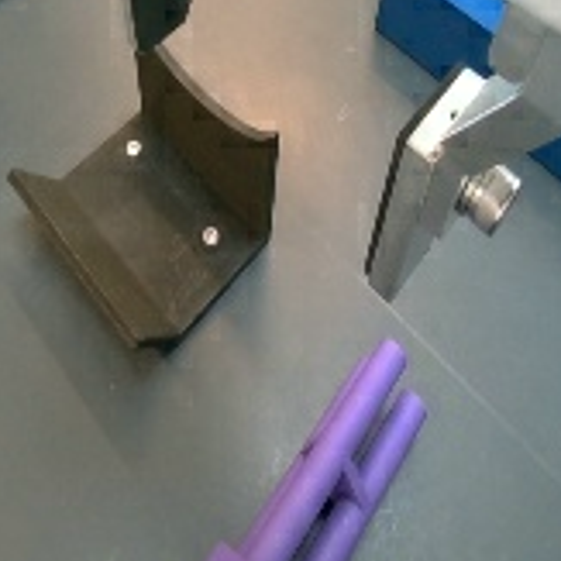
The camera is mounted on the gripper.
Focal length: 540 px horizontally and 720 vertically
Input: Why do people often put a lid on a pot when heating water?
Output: A lid keeps heat in, so the water boils faster.
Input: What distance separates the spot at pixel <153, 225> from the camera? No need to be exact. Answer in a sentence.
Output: It's 33 cm away.
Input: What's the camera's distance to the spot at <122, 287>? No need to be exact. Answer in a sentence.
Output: It's about 30 cm away.
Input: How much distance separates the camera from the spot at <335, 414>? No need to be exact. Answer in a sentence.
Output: I'd estimate 26 cm.
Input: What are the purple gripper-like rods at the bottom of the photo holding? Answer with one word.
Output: Nothing
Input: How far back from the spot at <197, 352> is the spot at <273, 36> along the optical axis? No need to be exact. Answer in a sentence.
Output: My estimate is 12 cm.
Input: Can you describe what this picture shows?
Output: A black angled bracket with a curved upright side sits on a grey surface, with purple rods at the bottom, a metal piece with a round knob at the right, and something blue in the top right corner.
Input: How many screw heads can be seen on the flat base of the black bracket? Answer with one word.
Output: Two
